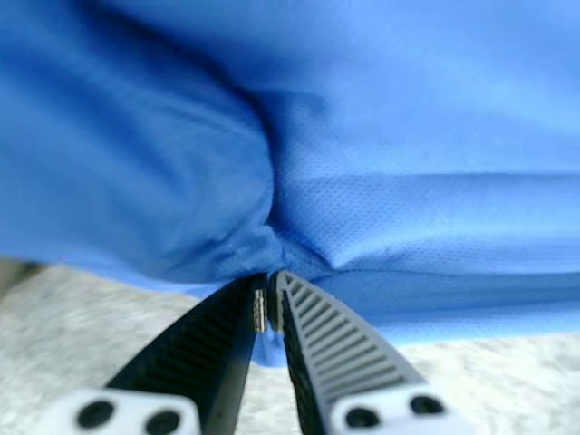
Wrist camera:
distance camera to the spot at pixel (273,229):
135 millimetres
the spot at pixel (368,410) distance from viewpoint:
75 millimetres
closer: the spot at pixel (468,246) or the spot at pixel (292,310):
the spot at pixel (292,310)
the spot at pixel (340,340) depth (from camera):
95 millimetres
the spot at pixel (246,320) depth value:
112 millimetres
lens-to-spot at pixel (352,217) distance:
130 millimetres
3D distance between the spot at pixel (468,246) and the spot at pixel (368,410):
83 millimetres
